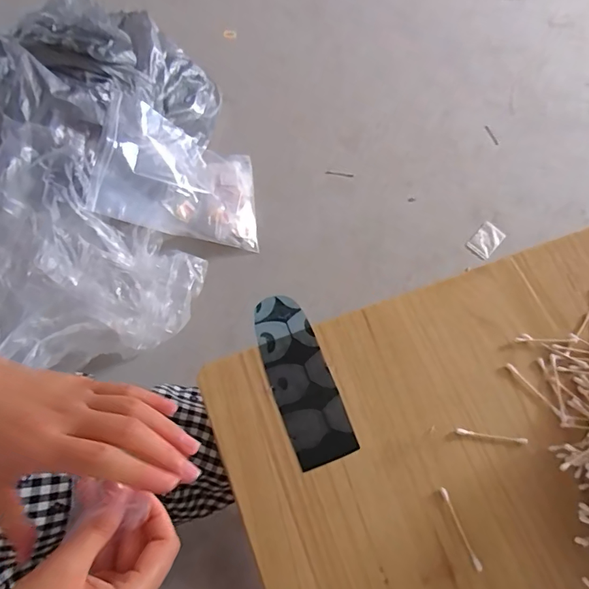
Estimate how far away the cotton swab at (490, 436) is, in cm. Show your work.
Edge pixels: (454, 431), (528, 443)
Physical size ≈ 7.4 cm
Size in pixels = sqrt((528 - 454)^2 + (443 - 431)^2) = 75 px
Focal length ≈ 440 px
Distance = focal length * physical size / size in pixels = 440 * 7.4 / 75 = 43.4 cm
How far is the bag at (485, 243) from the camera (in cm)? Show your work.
Edge pixels: (496, 227), (474, 255)
Physical size ≈ 9.3 cm
Size in pixels = sqrt((496 - 474)^2 + (255 - 227)^2) = 36 px
Distance = focal length * physical size / size in pixels = 440 * 9.3 / 36 = 113.7 cm
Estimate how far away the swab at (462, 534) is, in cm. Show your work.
Edge pixels: (441, 487), (480, 571)
Physical size ≈ 8.5 cm
Size in pixels = sqrt((480 - 441)^2 + (571 - 487)^2) = 93 px
Distance = focal length * physical size / size in pixels = 440 * 8.5 / 93 = 40.2 cm
